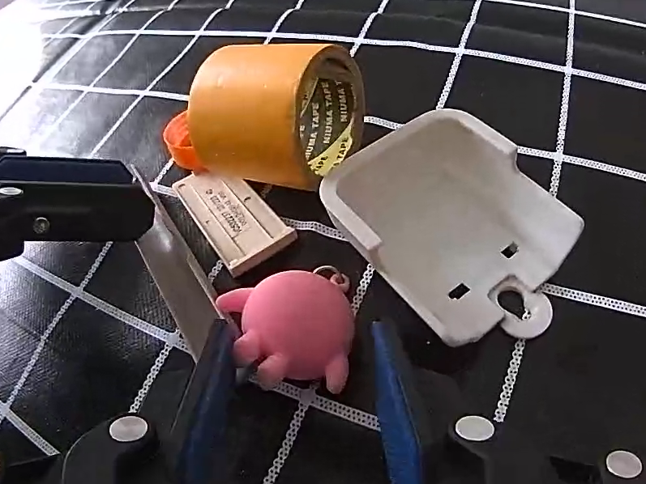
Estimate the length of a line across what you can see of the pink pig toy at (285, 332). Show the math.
Physical size: about 2.7 cm
Opposite edges: (282, 271), (289, 382)
Apparent size = sqrt((289 - 282)^2 + (382 - 271)^2) = 111 px
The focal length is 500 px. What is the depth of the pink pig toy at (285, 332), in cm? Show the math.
Depth = focal length * physical size / apparent size = 500 * 2.7 / 111 = 12.2 cm
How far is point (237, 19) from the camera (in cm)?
26.0
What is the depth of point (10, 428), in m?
0.134
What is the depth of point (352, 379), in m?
0.124
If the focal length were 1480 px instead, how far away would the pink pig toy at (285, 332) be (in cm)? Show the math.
Depth = focal length * physical size / apparent size = 1480 * 2.7 / 111 = 36.0 cm
